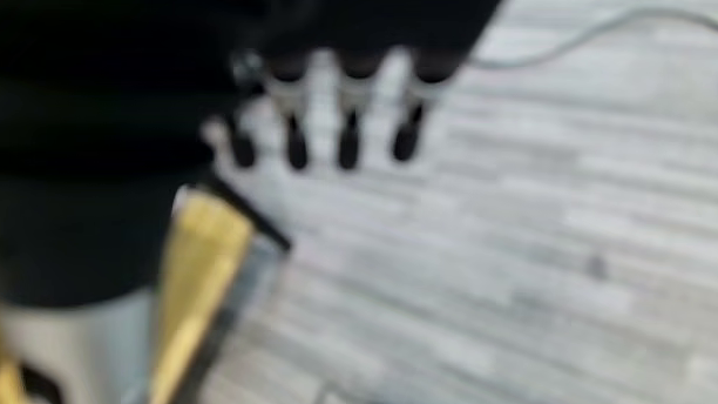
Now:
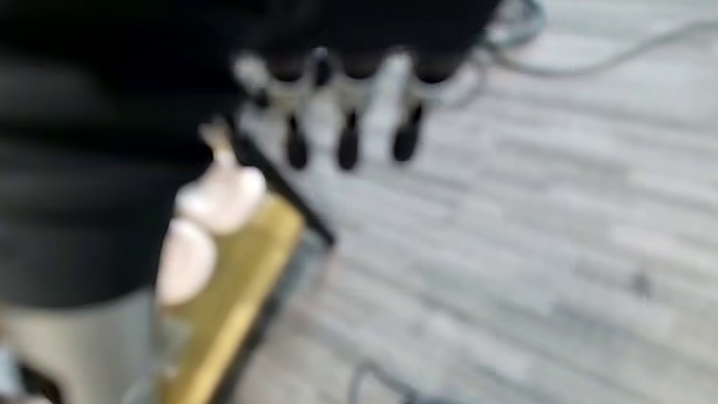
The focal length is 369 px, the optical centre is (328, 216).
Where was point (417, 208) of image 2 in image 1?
[374, 206]
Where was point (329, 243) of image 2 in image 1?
[284, 249]
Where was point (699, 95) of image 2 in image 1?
[641, 78]
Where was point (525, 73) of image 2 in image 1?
[475, 66]
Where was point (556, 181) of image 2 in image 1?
[509, 170]
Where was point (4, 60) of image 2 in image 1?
on the gripper
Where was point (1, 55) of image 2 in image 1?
on the gripper
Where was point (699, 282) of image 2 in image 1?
[655, 261]
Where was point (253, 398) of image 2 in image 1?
out of view
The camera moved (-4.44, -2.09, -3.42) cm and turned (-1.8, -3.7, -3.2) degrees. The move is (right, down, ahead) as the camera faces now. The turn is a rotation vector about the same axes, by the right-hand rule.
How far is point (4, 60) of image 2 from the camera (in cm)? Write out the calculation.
In image 1: it moves with the camera, so can't triangulate
Depth ≈ 5.3 cm
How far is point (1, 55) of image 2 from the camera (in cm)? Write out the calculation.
In image 1: it moves with the camera, so can't triangulate
Depth ≈ 5.3 cm
